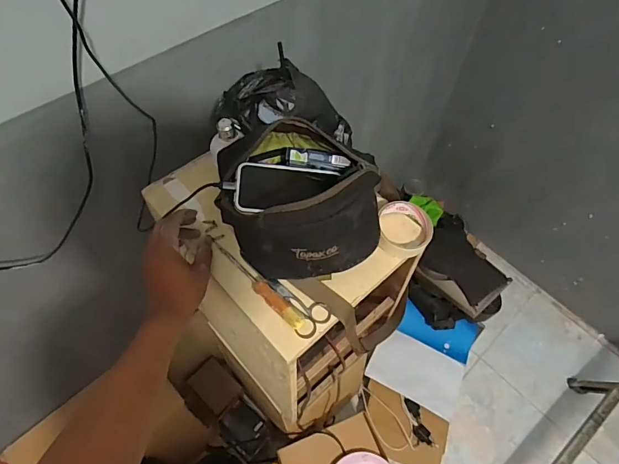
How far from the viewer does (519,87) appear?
1266 mm

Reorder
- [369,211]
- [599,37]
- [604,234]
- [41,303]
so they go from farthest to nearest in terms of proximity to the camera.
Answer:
[604,234] > [599,37] > [41,303] > [369,211]

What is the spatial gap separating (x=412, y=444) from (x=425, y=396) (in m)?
0.153

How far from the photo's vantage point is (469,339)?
55.68 inches

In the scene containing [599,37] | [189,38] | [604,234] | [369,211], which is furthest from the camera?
[604,234]

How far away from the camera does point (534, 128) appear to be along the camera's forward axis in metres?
1.302

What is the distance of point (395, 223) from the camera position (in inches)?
23.82

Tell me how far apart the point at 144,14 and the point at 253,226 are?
32.7 cm

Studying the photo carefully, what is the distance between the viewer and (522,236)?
157.4cm

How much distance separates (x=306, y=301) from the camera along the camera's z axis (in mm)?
545

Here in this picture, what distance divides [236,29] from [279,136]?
22.5 centimetres

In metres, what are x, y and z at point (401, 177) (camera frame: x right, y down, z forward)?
(0.380, -0.223, 1.682)

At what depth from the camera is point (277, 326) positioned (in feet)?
1.744

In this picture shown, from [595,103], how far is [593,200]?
335 mm

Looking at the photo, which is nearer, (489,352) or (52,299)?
(52,299)

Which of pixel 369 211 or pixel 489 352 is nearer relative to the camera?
pixel 369 211

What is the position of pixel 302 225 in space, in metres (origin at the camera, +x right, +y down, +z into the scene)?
(-0.008, -0.008, 0.487)

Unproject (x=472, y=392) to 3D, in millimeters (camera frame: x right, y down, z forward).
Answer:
(565, 554, 1413)

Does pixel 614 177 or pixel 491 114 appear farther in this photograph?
pixel 491 114

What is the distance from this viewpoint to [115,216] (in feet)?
2.623

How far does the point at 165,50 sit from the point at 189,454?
38.19 inches

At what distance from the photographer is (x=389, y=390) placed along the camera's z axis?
1.310 m

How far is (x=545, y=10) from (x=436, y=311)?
950 millimetres
